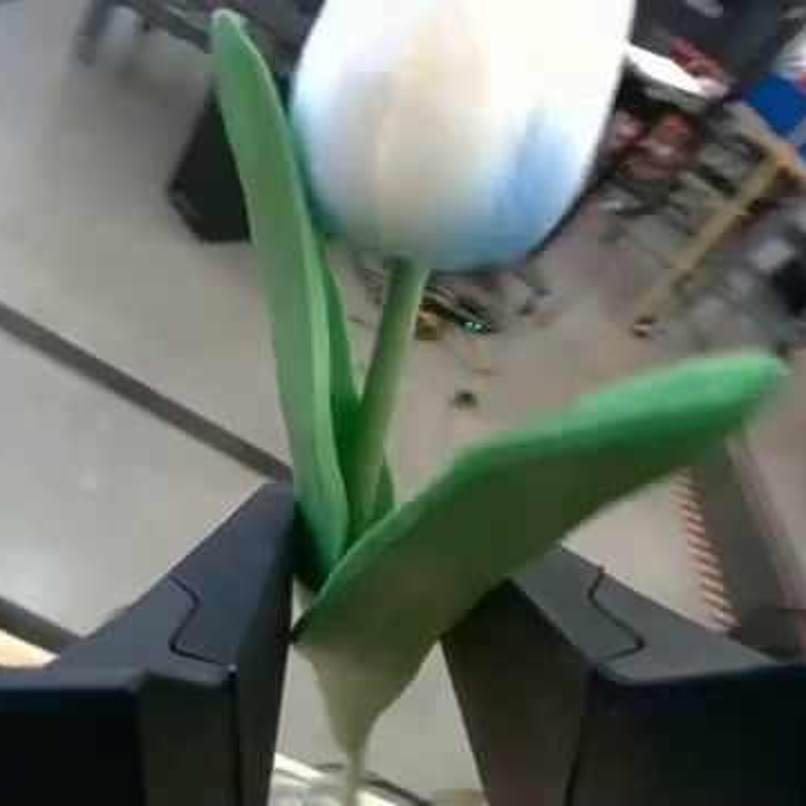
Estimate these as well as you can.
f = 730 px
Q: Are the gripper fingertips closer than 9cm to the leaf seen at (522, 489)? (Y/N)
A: Y
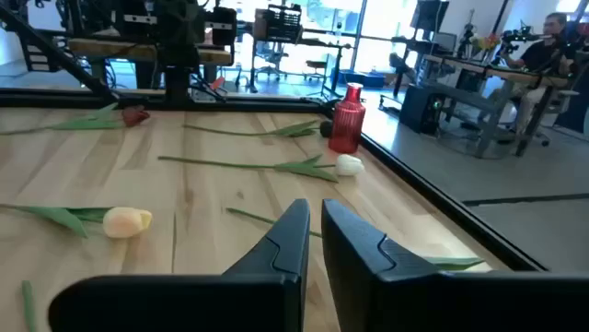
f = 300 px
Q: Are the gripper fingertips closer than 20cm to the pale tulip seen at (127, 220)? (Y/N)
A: N
